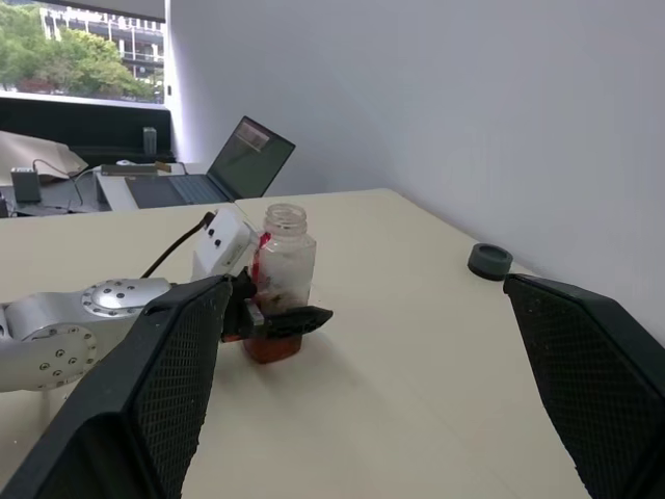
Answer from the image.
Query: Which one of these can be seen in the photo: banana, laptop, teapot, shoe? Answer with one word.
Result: Laptop
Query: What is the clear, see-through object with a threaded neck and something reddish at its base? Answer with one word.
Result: Bottle
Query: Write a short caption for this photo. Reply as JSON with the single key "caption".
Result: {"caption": "A robot arm at work on a pale tabletop in a room with a window"}
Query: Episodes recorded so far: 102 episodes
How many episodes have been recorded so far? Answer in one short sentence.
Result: So far, 102 episodes have been recorded.
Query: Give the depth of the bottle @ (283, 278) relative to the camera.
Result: 14.2 inches
